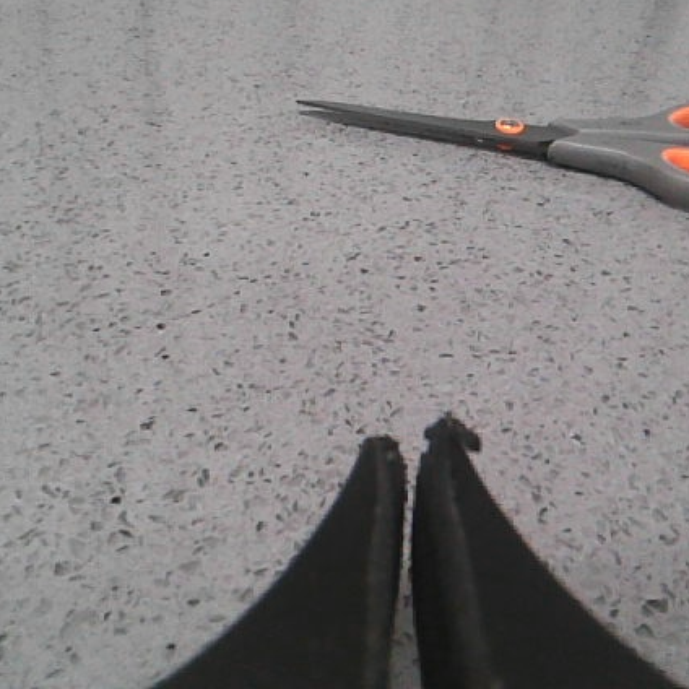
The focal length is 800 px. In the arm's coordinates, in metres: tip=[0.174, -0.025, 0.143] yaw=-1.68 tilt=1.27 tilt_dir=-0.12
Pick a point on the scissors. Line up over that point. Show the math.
Scissors: at (610, 156)
Spot straight below the gripper: (391, 635)
Error right in the picture ≈ 0.074 m
Error up in the picture ≈ 0.176 m
Picture right, in the arm's axes = (cos(yaw), sin(yaw)) = (cos(-1.68), sin(-1.68)) = (-0.109, -0.994)
Picture up, in the arm's axes = (-sin(yaw), cos(yaw)) = (0.994, -0.109)
Move = error right * picture right + error up * picture up = 0.074 * (-0.109, -0.994) + 0.176 * (0.994, -0.109) = (0.167, -0.093) m
Goal = tip + move = (0.174, -0.025) + (0.167, -0.093) = (0.341, -0.118) m
Length of the move = sqrt(0.167^2 + (-0.093)^2) = 0.191 m
Lined up already (within 0.02 m)? 0.191 >= 0.02, so no
